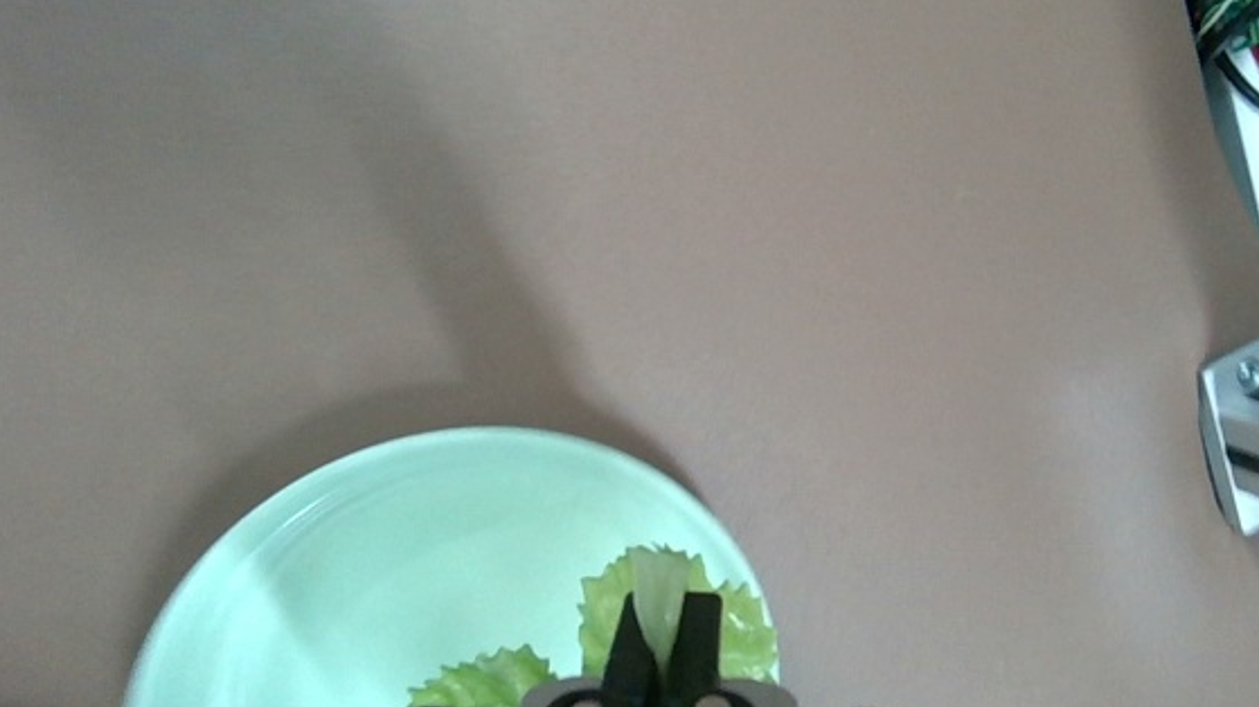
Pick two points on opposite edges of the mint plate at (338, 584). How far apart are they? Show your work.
Actual size ~ 16.7 cm
Edges: (129, 687), (676, 485)
Apparent size = sqrt((676 - 129)**2 + (687 - 485)**2) = 583 px
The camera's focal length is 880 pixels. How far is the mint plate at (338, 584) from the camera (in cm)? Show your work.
Depth = focal length * actual size / apparent size = 880 * 16.7 / 583 = 25.2 cm
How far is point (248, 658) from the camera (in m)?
0.27
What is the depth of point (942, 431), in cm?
33.8
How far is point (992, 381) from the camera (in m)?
0.34
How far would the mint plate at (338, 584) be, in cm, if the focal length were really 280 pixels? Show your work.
Depth = focal length * actual size / apparent size = 280 * 16.7 / 583 = 8.0 cm
